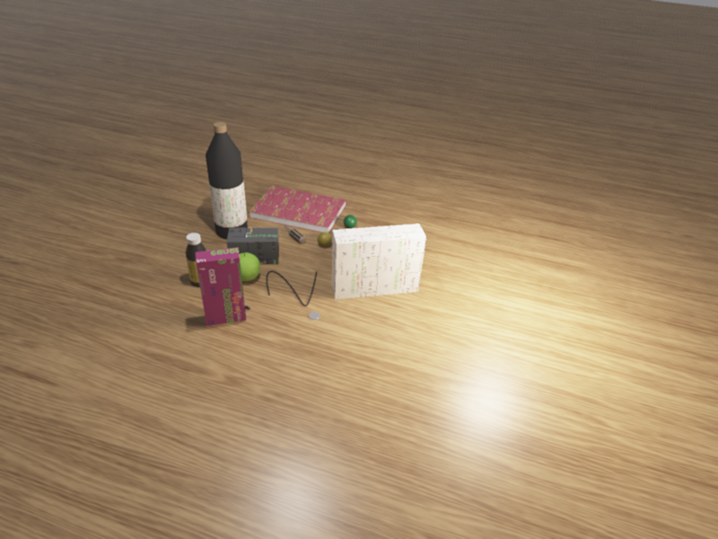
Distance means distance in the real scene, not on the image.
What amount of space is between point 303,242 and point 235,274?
0.360 metres

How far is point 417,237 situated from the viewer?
1.239 m

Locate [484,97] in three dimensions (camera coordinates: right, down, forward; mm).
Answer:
(572, -785, 2474)

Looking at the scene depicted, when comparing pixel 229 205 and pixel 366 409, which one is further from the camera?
pixel 229 205

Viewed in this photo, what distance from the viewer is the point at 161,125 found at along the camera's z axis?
206.4 centimetres

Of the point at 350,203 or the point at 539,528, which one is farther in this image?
the point at 350,203

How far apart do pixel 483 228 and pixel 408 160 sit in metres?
0.468

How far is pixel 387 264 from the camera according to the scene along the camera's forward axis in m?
1.269

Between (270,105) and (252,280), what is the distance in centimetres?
117.7

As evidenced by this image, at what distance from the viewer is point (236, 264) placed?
113.2cm

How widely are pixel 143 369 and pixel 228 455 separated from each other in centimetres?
28.3

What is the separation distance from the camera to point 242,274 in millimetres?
1305

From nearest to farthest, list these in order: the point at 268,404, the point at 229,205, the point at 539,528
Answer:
the point at 539,528 < the point at 268,404 < the point at 229,205

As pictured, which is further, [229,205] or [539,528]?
[229,205]

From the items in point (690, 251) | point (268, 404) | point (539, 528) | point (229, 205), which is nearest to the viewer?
point (539, 528)

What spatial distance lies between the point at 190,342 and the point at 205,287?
0.129 metres

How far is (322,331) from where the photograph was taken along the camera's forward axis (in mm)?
1214

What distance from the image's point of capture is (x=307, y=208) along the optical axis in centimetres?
159.0

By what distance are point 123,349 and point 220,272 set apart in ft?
0.864

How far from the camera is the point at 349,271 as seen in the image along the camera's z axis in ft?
4.133

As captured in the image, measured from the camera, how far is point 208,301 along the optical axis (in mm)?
1170

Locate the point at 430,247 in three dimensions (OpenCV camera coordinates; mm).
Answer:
(197, -61, 1497)

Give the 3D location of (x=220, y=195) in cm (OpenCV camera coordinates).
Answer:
(-35.8, -19.1, 140.0)
